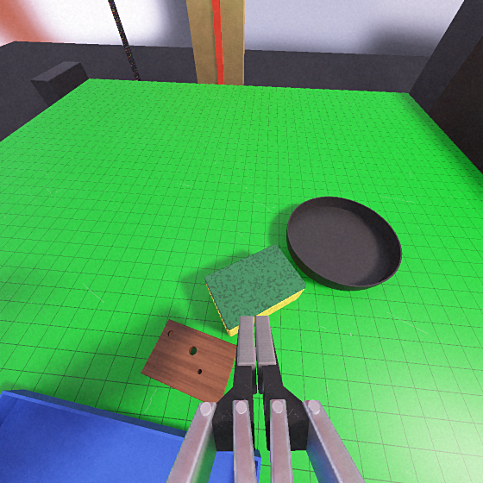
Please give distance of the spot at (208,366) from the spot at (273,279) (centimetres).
10.4 centimetres
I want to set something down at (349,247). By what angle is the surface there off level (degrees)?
0 deg
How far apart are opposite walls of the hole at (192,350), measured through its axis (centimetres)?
0.8 centimetres
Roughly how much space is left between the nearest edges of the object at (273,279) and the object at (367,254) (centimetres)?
2.1 centimetres
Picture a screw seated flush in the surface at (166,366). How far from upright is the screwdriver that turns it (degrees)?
0 deg
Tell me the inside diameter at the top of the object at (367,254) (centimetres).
13.9 centimetres
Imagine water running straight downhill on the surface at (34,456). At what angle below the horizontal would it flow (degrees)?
0 deg
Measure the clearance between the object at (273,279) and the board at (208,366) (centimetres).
0.6 centimetres
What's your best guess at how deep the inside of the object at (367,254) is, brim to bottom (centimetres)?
1.8 centimetres
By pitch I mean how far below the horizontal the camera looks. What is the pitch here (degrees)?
56 deg
